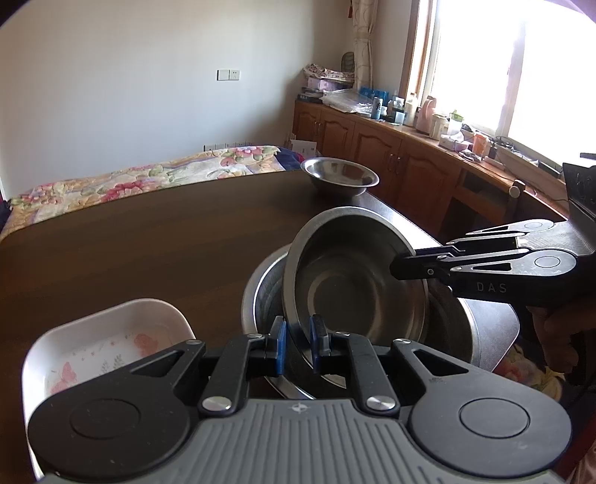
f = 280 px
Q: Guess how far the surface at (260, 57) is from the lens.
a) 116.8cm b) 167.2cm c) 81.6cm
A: b)
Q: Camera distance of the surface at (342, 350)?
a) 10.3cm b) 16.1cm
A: a)
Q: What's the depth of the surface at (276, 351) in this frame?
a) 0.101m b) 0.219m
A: a)
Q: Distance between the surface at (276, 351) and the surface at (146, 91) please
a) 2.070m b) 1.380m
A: a)
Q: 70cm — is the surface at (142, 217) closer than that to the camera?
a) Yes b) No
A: a)
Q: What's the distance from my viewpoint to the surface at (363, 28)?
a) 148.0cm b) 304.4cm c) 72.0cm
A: a)
